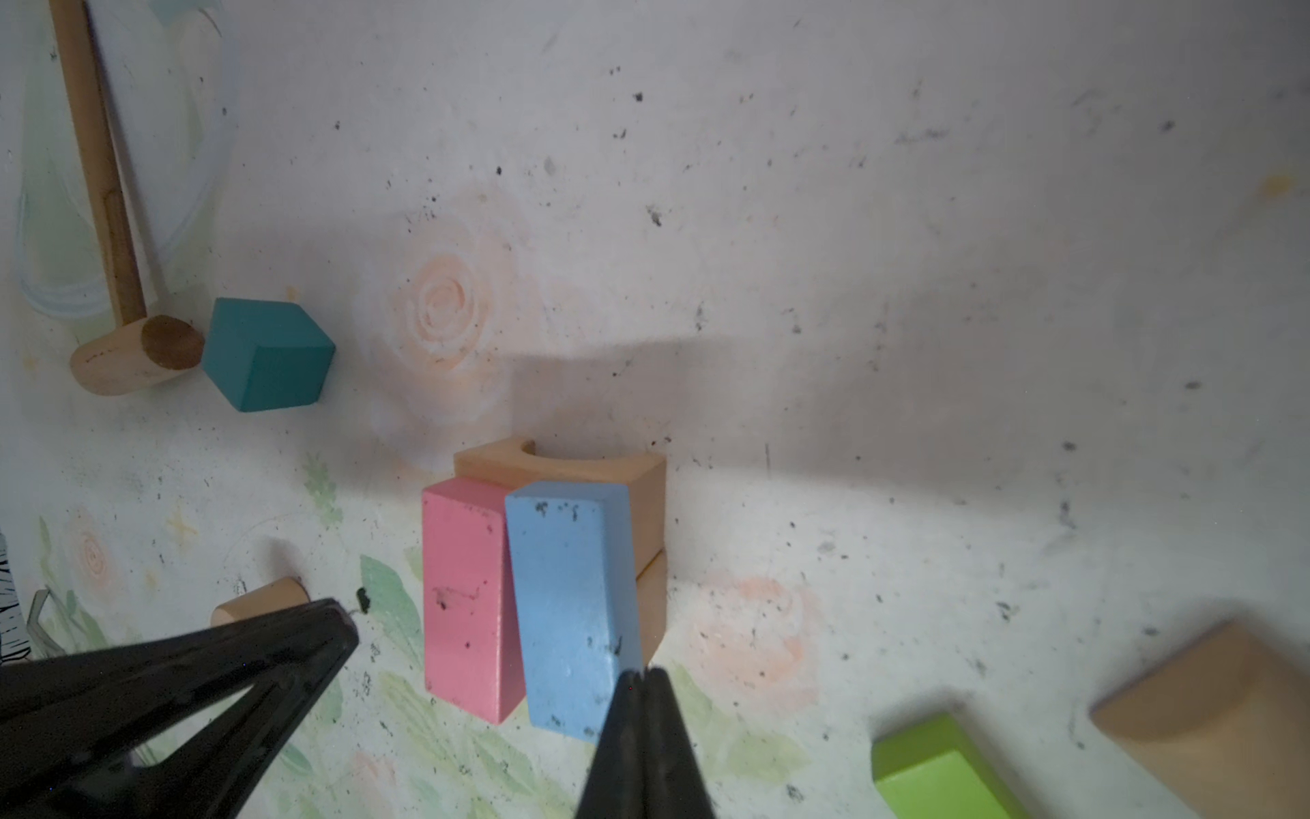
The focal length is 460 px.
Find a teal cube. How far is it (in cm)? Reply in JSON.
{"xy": [267, 355], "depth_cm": 17.4}
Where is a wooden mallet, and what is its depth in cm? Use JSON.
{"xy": [113, 284], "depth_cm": 22.6}
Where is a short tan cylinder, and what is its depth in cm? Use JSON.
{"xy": [258, 599], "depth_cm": 22.0}
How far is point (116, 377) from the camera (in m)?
0.22
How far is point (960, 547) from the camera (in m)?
0.12
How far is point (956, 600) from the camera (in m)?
0.12
